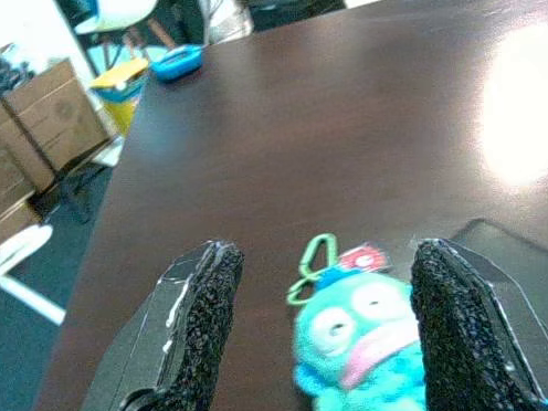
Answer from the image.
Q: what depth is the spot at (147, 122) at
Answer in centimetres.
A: 53.5
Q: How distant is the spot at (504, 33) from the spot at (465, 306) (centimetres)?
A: 47.6
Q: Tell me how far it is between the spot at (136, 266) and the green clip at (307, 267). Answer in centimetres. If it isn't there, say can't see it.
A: 13.6
